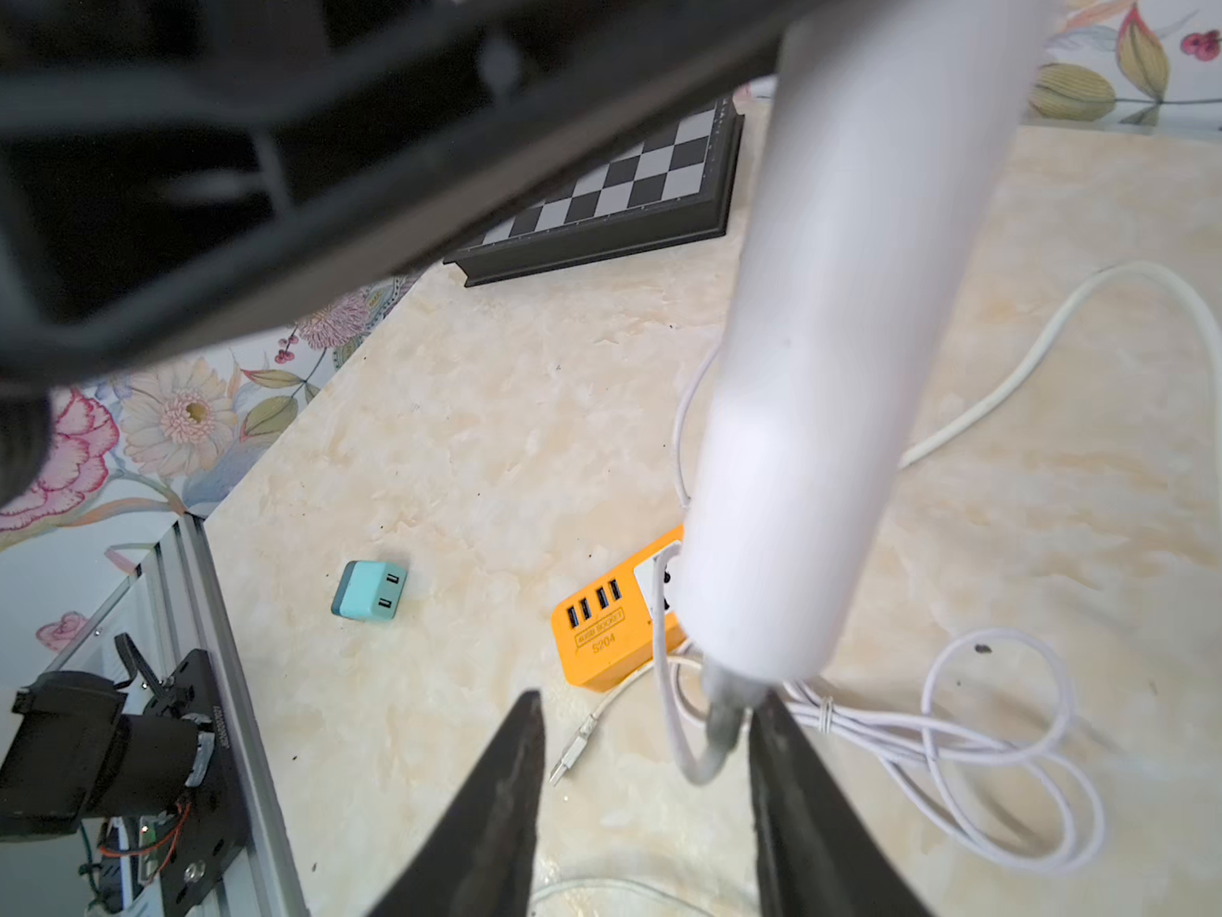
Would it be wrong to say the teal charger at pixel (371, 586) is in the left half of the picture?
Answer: No.
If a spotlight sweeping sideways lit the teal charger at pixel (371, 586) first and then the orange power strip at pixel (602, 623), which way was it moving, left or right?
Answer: Right.
